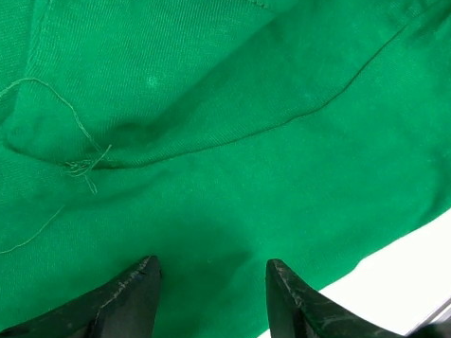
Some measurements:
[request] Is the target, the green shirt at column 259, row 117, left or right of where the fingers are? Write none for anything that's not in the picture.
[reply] Right.
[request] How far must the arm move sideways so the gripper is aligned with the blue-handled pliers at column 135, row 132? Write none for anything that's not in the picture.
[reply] none
